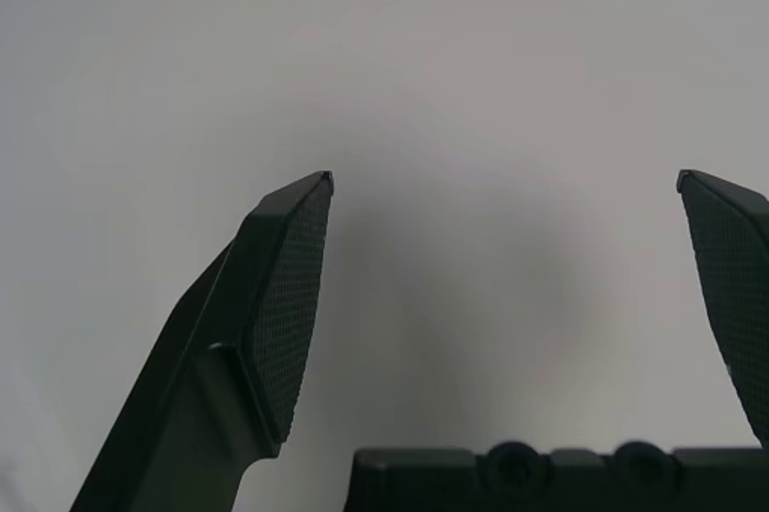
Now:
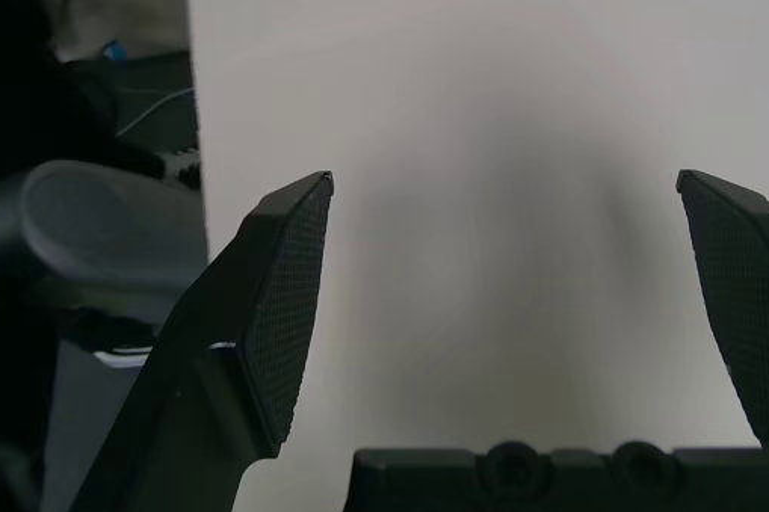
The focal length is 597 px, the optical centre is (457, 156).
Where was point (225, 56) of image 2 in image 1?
out of view
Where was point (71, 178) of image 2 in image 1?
out of view
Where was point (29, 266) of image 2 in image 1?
out of view
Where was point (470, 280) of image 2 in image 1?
hidden
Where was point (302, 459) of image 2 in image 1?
out of view
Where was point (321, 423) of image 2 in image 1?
out of view
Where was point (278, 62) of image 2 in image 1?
out of view
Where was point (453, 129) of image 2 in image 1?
[181, 260]
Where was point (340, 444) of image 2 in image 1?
out of view
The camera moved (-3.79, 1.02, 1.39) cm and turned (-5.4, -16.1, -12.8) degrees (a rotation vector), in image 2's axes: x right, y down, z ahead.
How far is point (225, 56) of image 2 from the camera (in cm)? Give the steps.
Same point in image 1: out of view, so can't triangulate
Depth by eye: about 24.4 cm
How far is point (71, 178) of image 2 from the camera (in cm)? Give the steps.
Same point in image 1: out of view, so can't triangulate
Depth by eye: about 35.5 cm
